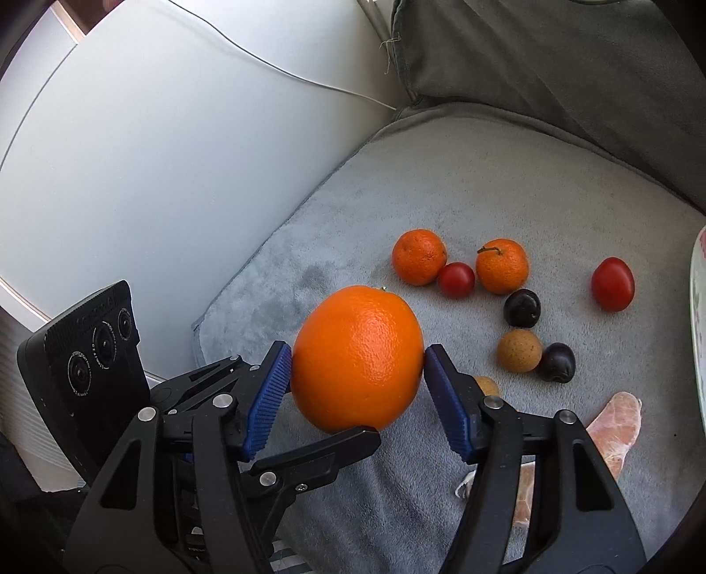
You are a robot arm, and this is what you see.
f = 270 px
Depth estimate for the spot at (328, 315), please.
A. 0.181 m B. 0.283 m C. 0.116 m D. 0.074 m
C
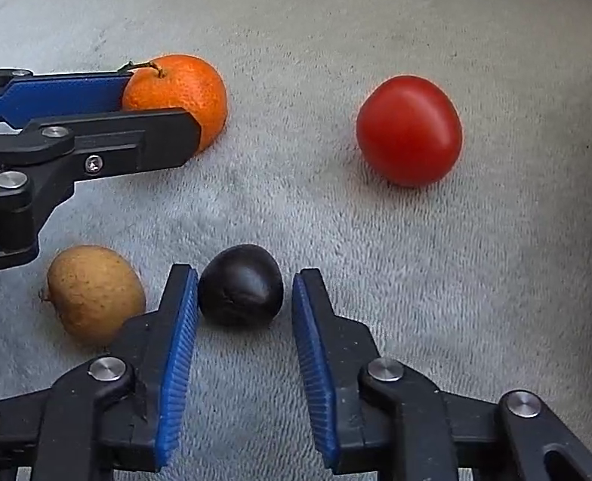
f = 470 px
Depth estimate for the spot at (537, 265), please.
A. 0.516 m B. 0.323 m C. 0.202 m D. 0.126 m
D
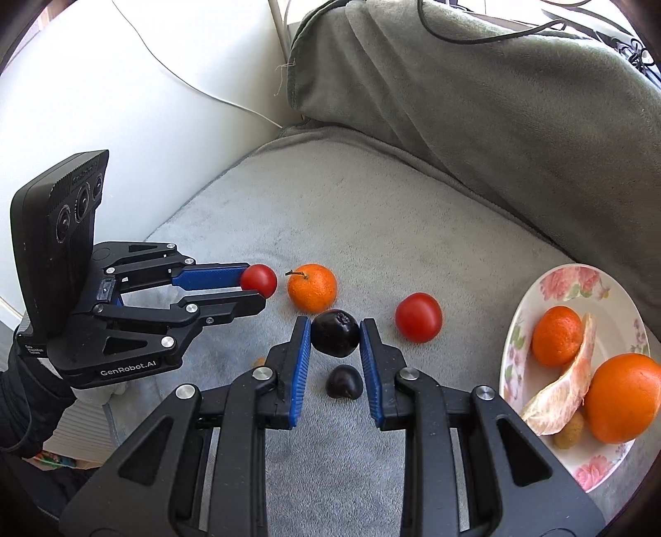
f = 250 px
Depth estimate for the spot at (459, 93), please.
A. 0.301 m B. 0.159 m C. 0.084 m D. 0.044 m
B
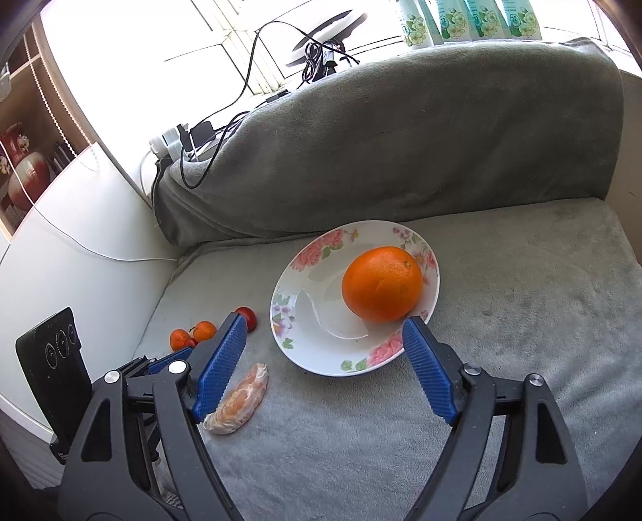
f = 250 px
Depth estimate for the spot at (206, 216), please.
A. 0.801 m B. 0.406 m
B
